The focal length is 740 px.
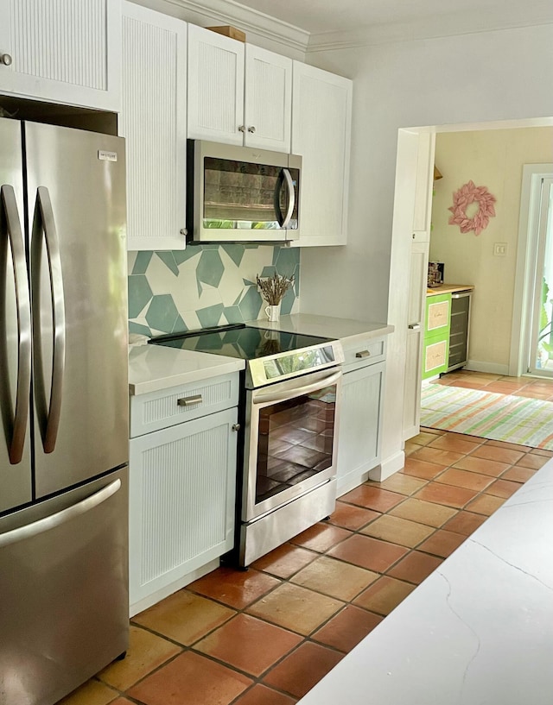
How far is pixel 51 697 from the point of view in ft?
7.17

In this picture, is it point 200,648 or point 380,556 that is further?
point 380,556

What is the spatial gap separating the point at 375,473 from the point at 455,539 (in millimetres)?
877

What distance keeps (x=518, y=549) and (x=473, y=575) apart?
0.16m

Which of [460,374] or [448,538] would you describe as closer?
[448,538]

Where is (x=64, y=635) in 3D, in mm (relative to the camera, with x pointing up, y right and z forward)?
(-844, -631, 2207)

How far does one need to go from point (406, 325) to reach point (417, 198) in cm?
85

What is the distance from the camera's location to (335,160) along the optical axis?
4.07 m

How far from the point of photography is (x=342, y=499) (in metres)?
4.02

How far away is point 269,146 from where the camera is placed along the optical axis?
3545 millimetres

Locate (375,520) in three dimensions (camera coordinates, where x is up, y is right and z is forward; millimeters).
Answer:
(-849, 498, 3734)

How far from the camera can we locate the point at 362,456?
4.06 m

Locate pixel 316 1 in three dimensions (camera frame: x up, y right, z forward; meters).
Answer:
(1.65, 0.19, 3.49)

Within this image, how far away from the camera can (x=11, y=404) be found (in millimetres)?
1958

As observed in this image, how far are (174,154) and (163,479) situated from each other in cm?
131

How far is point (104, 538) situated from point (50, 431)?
457 millimetres

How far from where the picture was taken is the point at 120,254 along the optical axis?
2.28 meters

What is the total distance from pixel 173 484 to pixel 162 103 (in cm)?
149

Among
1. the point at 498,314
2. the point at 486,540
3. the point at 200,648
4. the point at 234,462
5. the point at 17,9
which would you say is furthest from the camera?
the point at 498,314

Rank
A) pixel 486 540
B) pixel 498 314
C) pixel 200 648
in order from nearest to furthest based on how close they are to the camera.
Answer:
pixel 486 540 < pixel 200 648 < pixel 498 314

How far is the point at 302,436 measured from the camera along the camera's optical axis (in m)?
3.40

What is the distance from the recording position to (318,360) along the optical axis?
3.39 meters

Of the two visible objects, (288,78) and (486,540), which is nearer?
(486,540)
